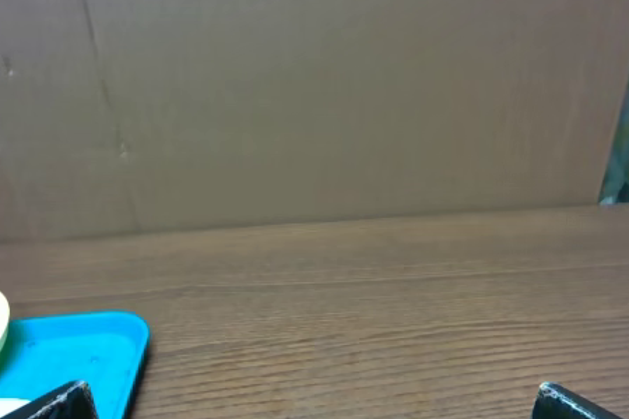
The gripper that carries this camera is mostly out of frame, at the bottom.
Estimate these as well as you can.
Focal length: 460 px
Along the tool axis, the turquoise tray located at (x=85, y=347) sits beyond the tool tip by 25 centimetres.
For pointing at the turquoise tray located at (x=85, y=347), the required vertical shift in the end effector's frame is down.
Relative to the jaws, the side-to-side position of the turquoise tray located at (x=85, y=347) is 20 centimetres to the left.
